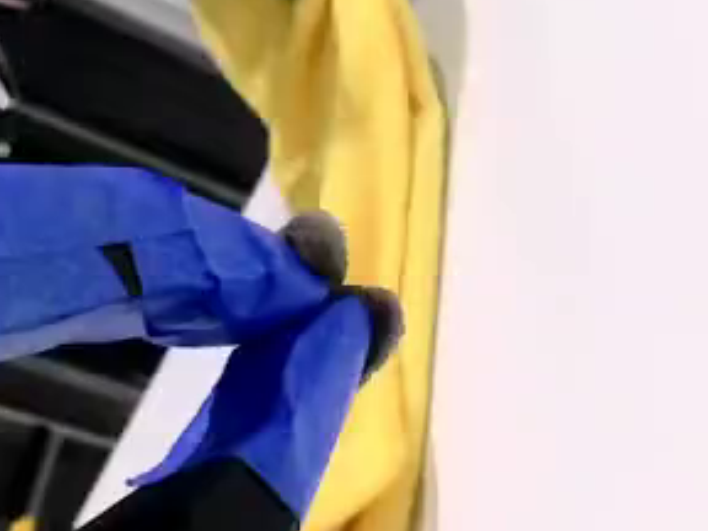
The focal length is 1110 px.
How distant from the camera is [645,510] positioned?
0.20 m

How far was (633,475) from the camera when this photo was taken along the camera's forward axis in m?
0.20

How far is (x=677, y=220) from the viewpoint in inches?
8.82

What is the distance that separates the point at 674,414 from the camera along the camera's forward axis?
200 millimetres

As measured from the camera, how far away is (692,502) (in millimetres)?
187

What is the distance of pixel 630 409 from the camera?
0.704 ft

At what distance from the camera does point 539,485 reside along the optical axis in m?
0.24

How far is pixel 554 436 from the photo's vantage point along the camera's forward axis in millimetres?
238
